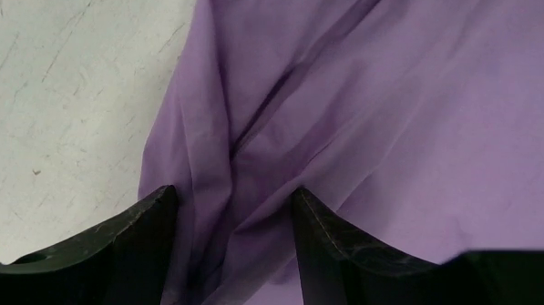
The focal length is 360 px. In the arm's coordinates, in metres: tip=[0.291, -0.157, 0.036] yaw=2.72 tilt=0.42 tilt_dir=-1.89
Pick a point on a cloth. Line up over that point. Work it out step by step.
Cloth: pixel (363, 69)
Spot straight below the gripper: (233, 190)
Error right in the picture ≈ 0.049 m
Error up in the picture ≈ 0.050 m
Picture right, in the arm's axes = (cos(yaw), sin(yaw)) = (cos(2.72), sin(2.72)) = (-0.912, 0.409)
Picture up, in the arm's axes = (-sin(yaw), cos(yaw)) = (-0.409, -0.912)
Move = error right × picture right + error up × picture up = 0.049 × (-0.912, 0.409) + 0.050 × (-0.409, -0.912) = (-0.065, -0.026) m
Target = tip + move = (0.291, -0.157) + (-0.065, -0.026) = (0.226, -0.183) m
Length of the move = √((-0.065)² + (-0.026)²) = 0.070 m
Already lined up (within 0.02 m)? 0.070 ≥ 0.02, so no
